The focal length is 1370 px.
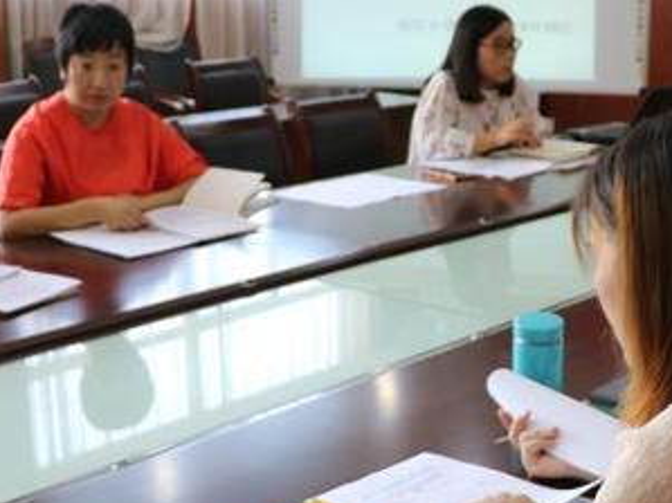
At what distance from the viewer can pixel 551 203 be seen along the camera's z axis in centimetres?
317

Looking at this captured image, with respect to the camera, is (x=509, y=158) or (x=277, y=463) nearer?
(x=277, y=463)

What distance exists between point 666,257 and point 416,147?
2815 mm

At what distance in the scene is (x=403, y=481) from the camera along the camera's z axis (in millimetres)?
1559

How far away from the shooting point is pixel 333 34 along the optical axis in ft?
17.2

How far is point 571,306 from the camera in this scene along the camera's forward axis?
7.79 ft

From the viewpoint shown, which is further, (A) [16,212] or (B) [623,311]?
(A) [16,212]

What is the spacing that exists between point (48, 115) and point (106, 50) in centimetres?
19

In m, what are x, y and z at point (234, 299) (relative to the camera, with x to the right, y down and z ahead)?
(-0.17, 0.08, 2.42)

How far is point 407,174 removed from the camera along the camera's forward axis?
351 centimetres

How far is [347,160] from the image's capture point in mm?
3958

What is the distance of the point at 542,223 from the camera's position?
3.06 metres

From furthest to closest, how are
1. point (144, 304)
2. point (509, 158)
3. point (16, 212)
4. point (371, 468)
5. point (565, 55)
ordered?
point (565, 55), point (509, 158), point (16, 212), point (144, 304), point (371, 468)

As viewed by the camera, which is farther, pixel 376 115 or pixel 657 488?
pixel 376 115

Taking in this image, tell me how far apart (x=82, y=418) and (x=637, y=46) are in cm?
366

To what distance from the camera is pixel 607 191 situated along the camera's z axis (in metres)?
1.13

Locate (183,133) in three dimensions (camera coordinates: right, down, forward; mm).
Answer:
(-377, -294, 3540)

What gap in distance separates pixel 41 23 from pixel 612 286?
506 centimetres

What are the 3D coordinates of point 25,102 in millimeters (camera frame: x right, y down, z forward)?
(-850, -411, 3976)

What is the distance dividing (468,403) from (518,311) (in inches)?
21.2

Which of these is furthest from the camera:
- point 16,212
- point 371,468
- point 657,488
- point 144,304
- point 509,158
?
point 509,158

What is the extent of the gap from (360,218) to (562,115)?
13.7 ft

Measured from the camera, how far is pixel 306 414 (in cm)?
183
